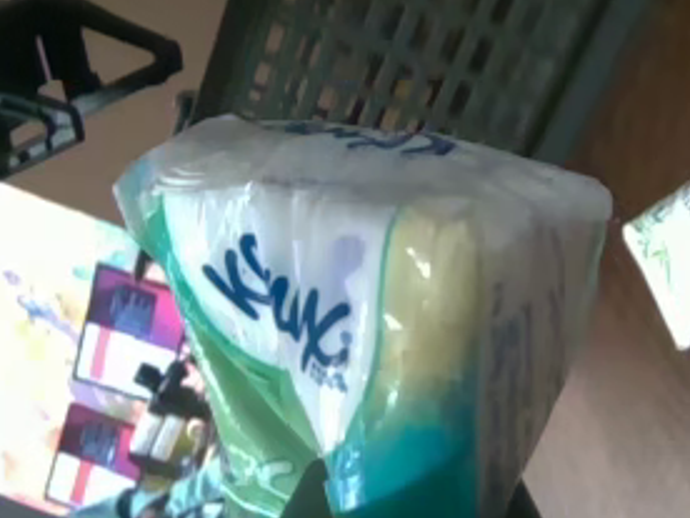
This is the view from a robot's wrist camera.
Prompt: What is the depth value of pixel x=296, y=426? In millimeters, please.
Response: ~87 millimeters

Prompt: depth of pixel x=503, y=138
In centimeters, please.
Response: ~59.2 centimeters

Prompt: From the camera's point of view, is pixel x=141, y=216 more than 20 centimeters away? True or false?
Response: false

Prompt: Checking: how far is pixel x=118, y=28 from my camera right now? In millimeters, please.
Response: ~420 millimeters

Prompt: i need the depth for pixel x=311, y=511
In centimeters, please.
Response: ~7.4 centimeters

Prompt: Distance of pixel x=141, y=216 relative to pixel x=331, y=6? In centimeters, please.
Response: ~46.7 centimeters

